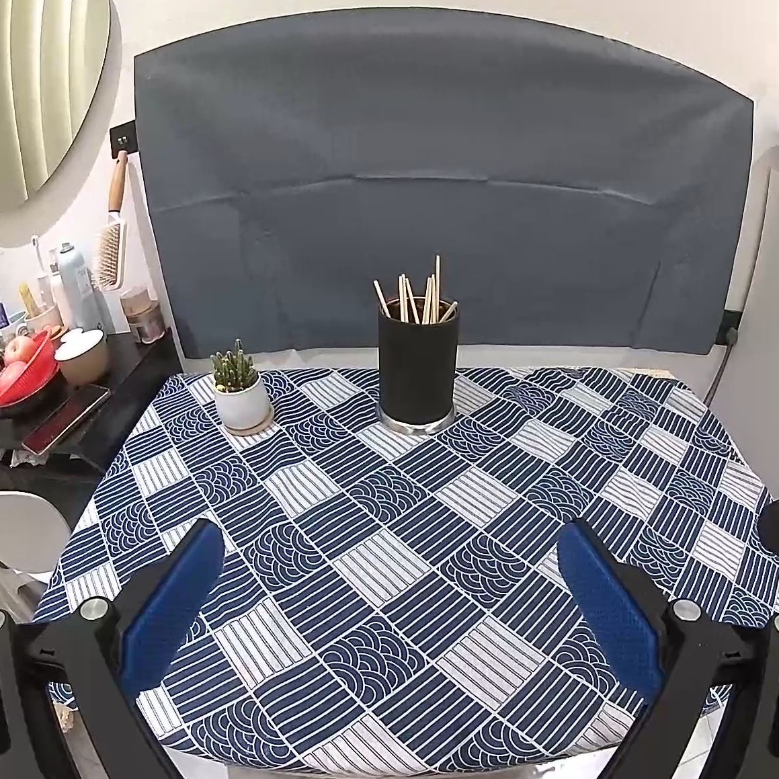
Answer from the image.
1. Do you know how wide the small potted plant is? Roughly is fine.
71 mm.
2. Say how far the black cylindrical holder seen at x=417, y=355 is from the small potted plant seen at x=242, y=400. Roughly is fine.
244 mm.
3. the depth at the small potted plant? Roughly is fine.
541 mm.
